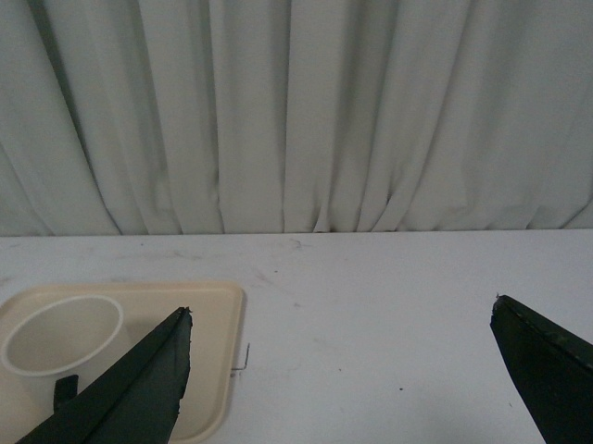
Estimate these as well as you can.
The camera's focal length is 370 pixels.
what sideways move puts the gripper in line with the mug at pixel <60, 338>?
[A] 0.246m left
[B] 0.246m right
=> A
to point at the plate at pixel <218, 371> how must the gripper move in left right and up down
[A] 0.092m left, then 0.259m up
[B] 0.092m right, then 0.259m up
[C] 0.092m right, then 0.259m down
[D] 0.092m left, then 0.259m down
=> D
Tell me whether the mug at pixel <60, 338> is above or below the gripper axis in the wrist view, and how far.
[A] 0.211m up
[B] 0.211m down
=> B
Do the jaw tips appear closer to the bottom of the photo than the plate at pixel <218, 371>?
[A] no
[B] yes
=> A
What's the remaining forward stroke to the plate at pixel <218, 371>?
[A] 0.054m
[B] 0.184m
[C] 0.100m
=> B
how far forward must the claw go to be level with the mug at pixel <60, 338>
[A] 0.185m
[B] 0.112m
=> A
